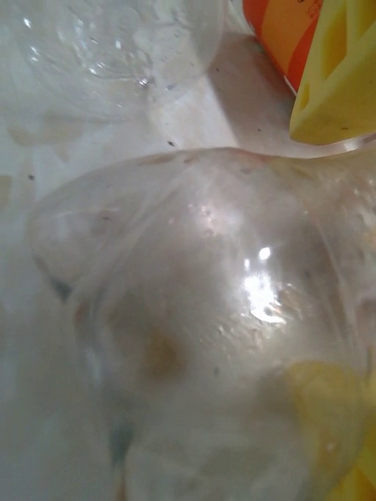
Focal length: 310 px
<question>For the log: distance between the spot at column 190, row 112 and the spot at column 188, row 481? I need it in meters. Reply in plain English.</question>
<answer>Looks like 0.128 meters.</answer>
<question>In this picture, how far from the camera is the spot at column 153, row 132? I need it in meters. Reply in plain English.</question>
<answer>It's 0.116 meters away.</answer>
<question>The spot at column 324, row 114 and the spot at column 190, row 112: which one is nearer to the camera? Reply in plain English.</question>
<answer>The nearer one is the spot at column 324, row 114.</answer>
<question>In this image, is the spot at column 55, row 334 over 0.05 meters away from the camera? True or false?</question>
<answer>true</answer>
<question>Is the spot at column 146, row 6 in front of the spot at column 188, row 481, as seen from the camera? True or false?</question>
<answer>false</answer>
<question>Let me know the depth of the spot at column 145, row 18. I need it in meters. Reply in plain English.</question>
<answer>Looks like 0.143 meters.</answer>
